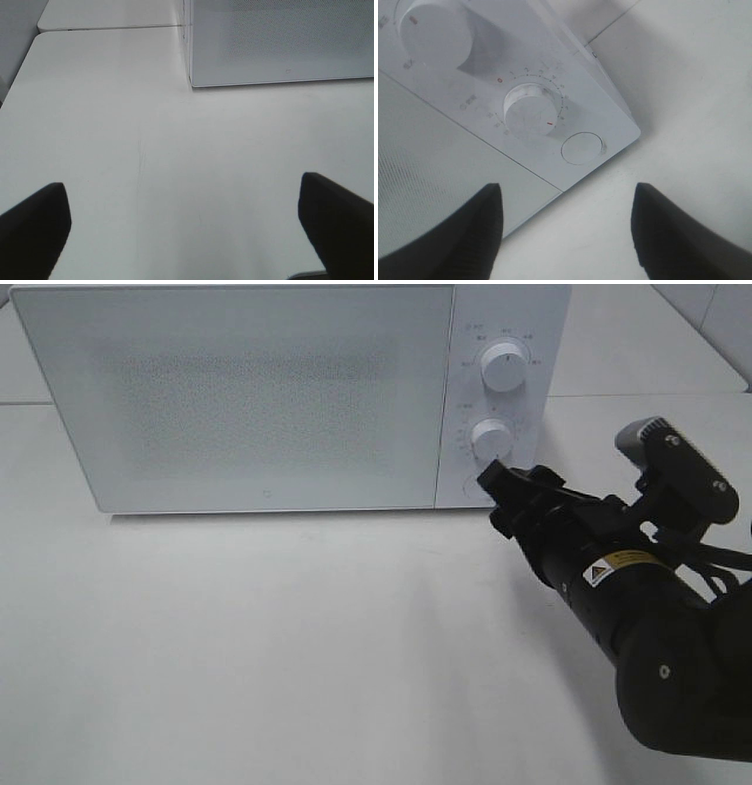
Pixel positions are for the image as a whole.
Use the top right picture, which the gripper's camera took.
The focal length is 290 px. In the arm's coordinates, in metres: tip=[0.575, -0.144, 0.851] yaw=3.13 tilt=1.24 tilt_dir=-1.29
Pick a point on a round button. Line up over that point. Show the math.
Round button: pixel (581, 147)
Going straight down, the gripper lands at: (679, 274)
Error right in the image ≈ -0.038 m
Error up in the image ≈ 0.097 m
Image right, in the arm's axes = (cos(yaw), sin(yaw)) = (cos(3.13), sin(3.13)) = (-1.000, 0.012)
Image up, in the arm's axes = (-sin(yaw), cos(yaw)) = (-0.012, -1.000)
Move = error right · image right + error up · image up = -0.038 · (-1.000, 0.012) + 0.097 · (-0.012, -1.000) = (0.037, -0.097) m
New position = tip + move = (0.575, -0.144) + (0.037, -0.097) = (0.612, -0.241) m
Distance to move = √(0.037² + (-0.097)²) = 0.104 m
Lined up before the move (within 0.02 m)? 0.104 ≥ 0.02, so no
